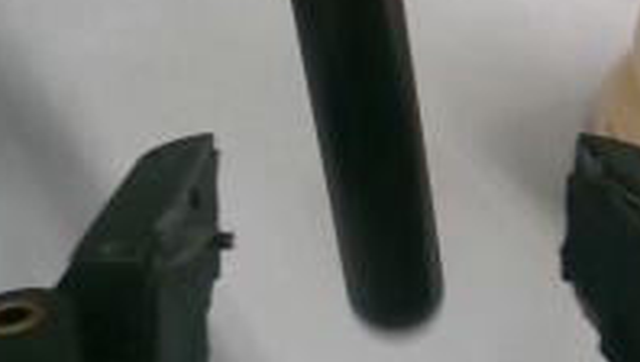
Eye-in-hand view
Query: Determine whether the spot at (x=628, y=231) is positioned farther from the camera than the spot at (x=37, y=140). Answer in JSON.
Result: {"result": false}
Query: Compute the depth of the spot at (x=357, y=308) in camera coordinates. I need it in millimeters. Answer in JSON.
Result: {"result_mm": 118}
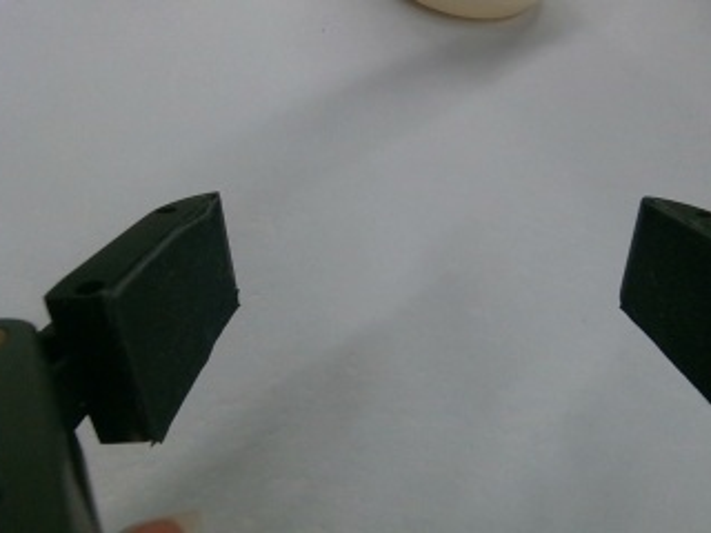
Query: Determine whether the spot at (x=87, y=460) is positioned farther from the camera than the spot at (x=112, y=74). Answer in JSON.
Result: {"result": false}
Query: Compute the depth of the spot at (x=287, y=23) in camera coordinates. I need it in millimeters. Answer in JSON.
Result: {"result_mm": 233}
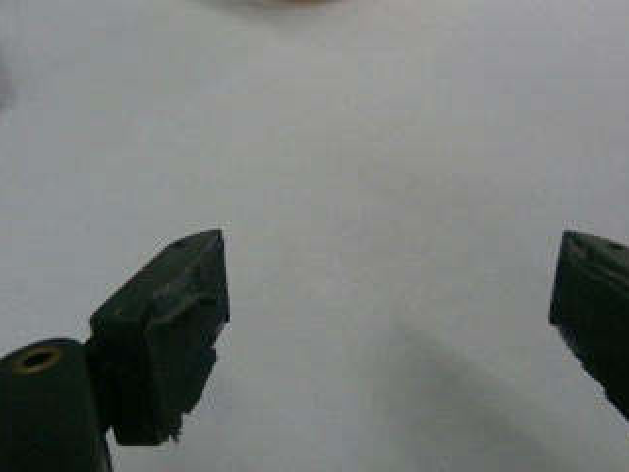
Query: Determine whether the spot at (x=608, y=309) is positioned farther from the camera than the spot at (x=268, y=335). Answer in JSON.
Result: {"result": false}
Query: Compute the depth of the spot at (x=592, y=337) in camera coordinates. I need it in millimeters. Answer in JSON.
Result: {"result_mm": 78}
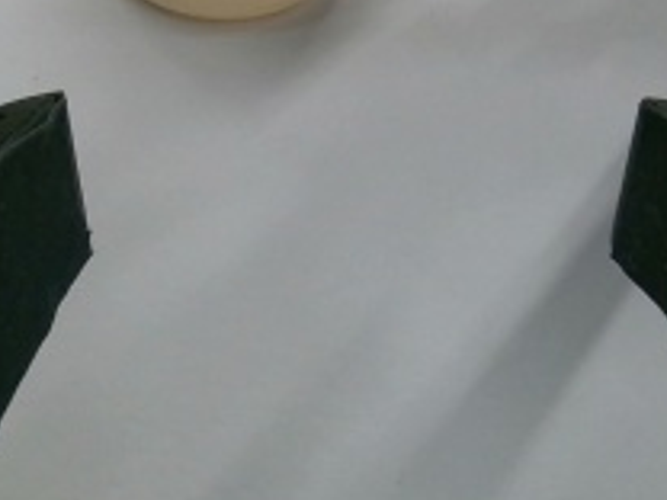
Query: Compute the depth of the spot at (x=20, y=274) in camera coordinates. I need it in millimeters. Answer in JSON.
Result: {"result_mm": 85}
